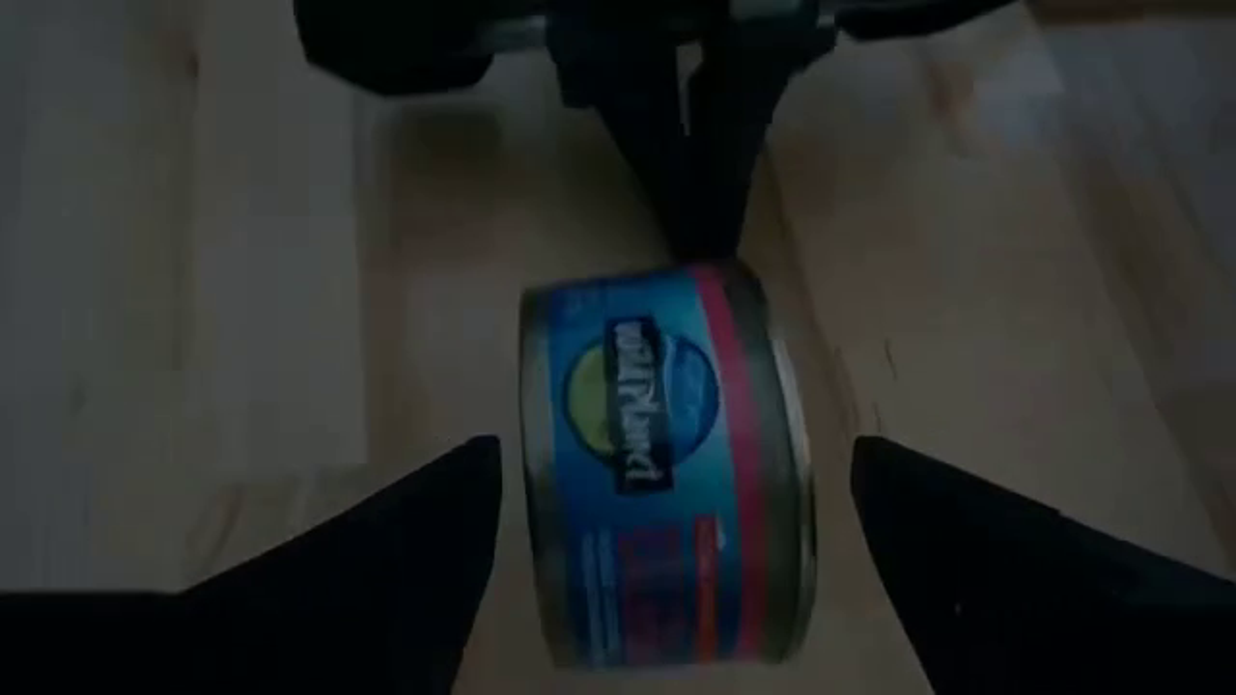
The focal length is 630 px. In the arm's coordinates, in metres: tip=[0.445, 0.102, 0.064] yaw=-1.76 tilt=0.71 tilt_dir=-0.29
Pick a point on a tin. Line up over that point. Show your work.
Tin: pixel (657, 454)
Where the gripper would land: (681, 457)
Gap right in the picture: about -0.006 m
Gap up in the picture: about -0.001 m
Picture right, in the arm's axes = (cos(yaw), sin(yaw)) = (cos(-1.76), sin(-1.76)) = (-0.188, -0.982)
Picture up, in the arm's axes = (-sin(yaw), cos(yaw)) = (0.982, -0.188)
Move = gap right * picture right + gap up * picture up = -0.006 * (-0.188, -0.982) + (-0.001) * (0.982, -0.188) = (0.000, 0.006) m
Goal = tip + move = (0.445, 0.102) + (0.000, 0.006) = (0.445, 0.108) m
Distance to move = sqrt(0.000^2 + 0.006^2) = 0.006 m
Lined up before the move (within 0.02 m)? 0.006 < 0.02, so yes
